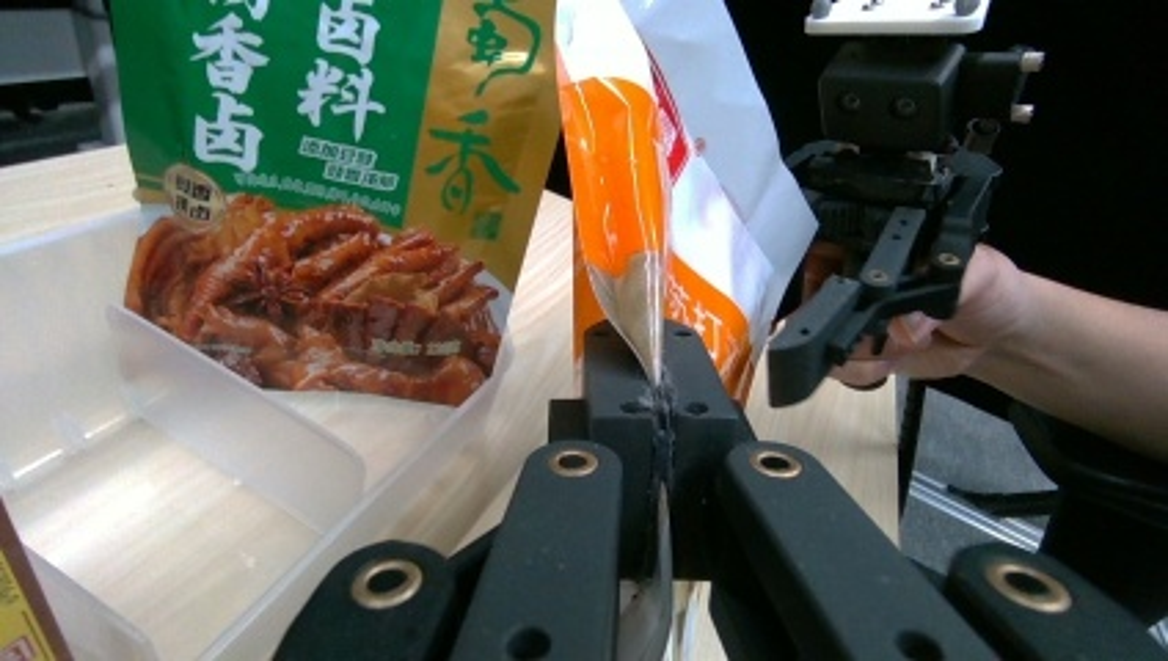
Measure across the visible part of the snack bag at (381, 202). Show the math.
True span ≈ 15.1 cm
Edge pixels: (144, 202), (535, 202)
Span in pixels = 535 - 144 = 391 px
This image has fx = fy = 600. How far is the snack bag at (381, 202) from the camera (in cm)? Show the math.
Distance from the camera = focal length × true span / span in pixels = 600 × 15.1 / 391 = 23.2 cm
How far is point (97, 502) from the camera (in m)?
0.23
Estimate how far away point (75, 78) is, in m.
1.62
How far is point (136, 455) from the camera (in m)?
0.25
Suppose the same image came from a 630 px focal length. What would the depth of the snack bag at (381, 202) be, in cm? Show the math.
Distance from the camera = focal length × true span / span in pixels = 630 × 15.1 / 391 = 24.3 cm
